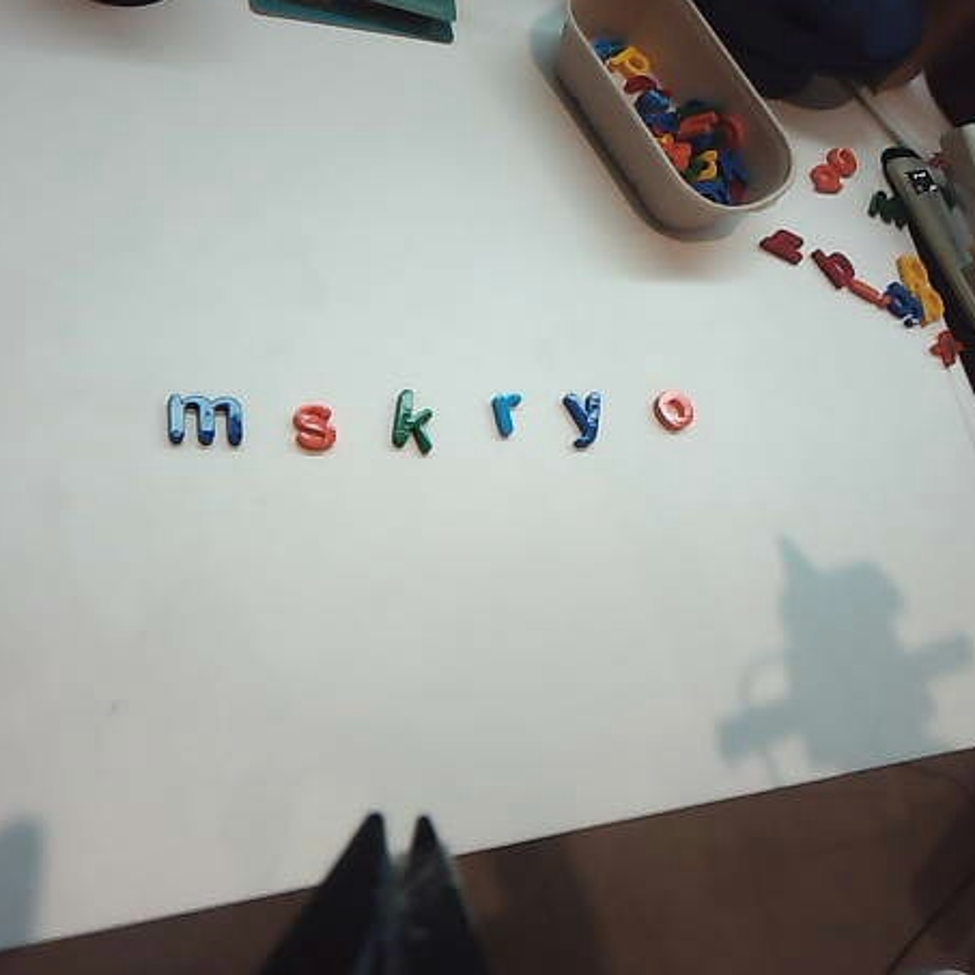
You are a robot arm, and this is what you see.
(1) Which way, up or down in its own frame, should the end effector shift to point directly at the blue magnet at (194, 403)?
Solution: Go down.
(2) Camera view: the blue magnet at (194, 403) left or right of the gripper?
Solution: Left, as far as I can tell.
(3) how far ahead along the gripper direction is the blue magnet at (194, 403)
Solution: That'd be 14.1 in.
